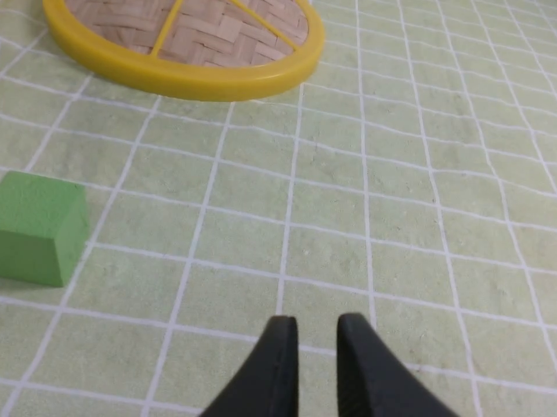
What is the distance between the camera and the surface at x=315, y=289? It's 27.1 cm away.
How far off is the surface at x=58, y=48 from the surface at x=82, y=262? 19.6 cm
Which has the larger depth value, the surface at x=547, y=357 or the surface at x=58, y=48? The surface at x=58, y=48 is the more distant one.
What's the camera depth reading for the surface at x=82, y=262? Somewhere near 25.6 cm.
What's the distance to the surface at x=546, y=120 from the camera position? Close to 44.7 cm.
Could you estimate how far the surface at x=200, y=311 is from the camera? The camera is 24.9 cm from the surface at x=200, y=311.
